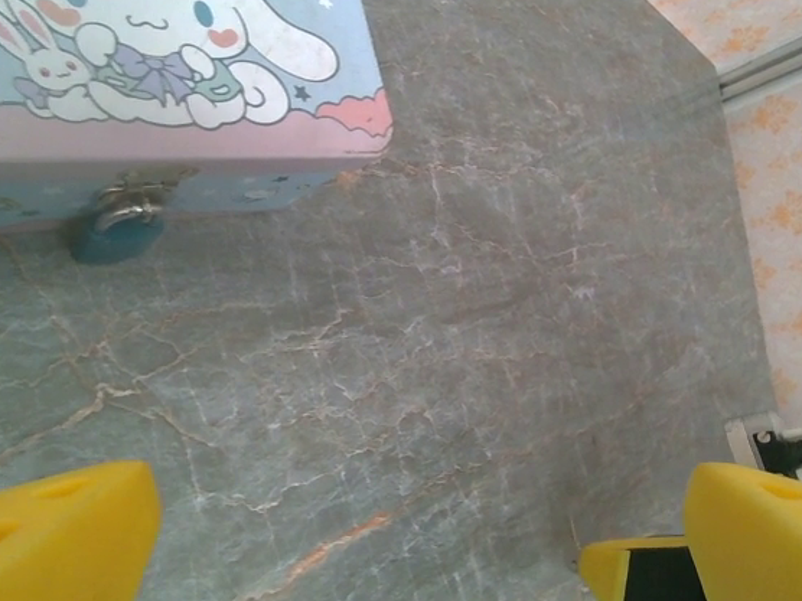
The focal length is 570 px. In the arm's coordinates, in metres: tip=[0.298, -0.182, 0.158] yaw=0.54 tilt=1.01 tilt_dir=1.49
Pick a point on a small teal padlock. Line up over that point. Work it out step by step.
Small teal padlock: pixel (117, 234)
Spot straight below the gripper: (140, 476)
Offset right in the picture ≈ -0.025 m
Offset up in the picture ≈ 0.077 m
Picture right, in the arm's axes = (cos(yaw), sin(yaw)) = (cos(0.54), sin(0.54)) = (0.858, 0.514)
Picture up, in the arm's axes = (-sin(yaw), cos(yaw)) = (-0.514, 0.858)
Move = offset right * picture right + offset up * picture up = -0.025 * (0.858, 0.514) + 0.077 * (-0.514, 0.858) = (-0.061, 0.053) m
New position = tip + move = (0.298, -0.182) + (-0.061, 0.053) = (0.237, -0.129) m
Length of the move = sqrt((-0.061)^2 + 0.053^2) = 0.081 m
Lined up to begin with (within 0.02 m)? 0.081 >= 0.02, so no
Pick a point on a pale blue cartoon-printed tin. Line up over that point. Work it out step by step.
Pale blue cartoon-printed tin: pixel (204, 61)
Spot straight below the gripper: (140, 476)
Offset right in the picture ≈ -0.020 m (as if seen from straight overhead; perspective puts the point's pixel right of the landing spot)
Offset up in the picture ≈ 0.118 m
Picture right, in the arm's axes = (cos(yaw), sin(yaw)) = (cos(0.54), sin(0.54)) = (0.858, 0.514)
Picture up, in the arm's axes = (-sin(yaw), cos(yaw)) = (-0.514, 0.858)
Move = offset right * picture right + offset up * picture up = -0.020 * (0.858, 0.514) + 0.118 * (-0.514, 0.858) = (-0.078, 0.091) m
New position = tip + move = (0.298, -0.182) + (-0.078, 0.091) = (0.220, -0.091) m
Length of the move = sqrt((-0.078)^2 + 0.091^2) = 0.120 m
Lined up to begin with (within 0.02 m)? 0.120 >= 0.02, so no
